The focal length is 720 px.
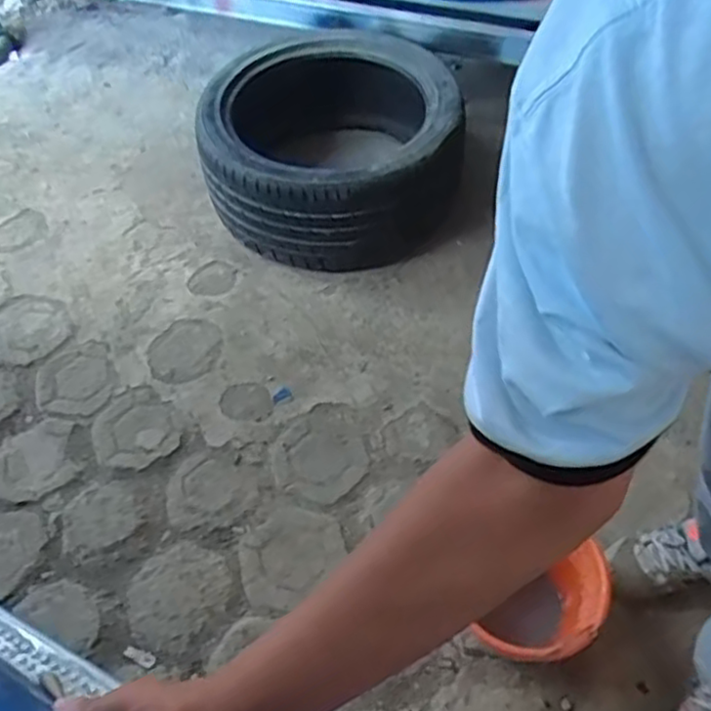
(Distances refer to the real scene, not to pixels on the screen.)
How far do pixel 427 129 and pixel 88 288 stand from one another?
33.37 inches

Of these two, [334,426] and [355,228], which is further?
[355,228]

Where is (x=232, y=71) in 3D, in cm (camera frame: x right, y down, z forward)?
(-30.2, -70.0, 177.2)

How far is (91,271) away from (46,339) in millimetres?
205

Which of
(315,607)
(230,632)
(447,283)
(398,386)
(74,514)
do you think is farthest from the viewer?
(447,283)

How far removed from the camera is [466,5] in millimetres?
1818

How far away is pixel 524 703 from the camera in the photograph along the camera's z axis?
1.11 meters

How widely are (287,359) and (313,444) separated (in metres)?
0.22

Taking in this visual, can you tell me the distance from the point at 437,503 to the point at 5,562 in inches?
44.33

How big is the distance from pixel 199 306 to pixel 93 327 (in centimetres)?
23.6

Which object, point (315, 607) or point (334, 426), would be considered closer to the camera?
point (315, 607)

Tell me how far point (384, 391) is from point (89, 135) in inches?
48.37

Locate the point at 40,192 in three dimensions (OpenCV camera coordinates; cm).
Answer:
(-82.8, -42.7, 188.8)

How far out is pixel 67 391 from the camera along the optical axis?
1.48 m

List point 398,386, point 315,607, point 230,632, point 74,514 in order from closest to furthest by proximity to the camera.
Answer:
1. point 315,607
2. point 230,632
3. point 74,514
4. point 398,386

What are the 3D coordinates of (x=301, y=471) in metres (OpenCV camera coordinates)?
(-0.103, 0.219, 1.360)

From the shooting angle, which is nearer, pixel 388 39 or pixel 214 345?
pixel 214 345

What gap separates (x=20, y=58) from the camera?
2396 mm

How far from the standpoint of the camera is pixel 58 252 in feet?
5.70

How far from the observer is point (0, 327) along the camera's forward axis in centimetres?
159.7

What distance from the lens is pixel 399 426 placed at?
141.5 cm

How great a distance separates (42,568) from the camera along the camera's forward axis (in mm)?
1249

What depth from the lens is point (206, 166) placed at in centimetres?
157.8
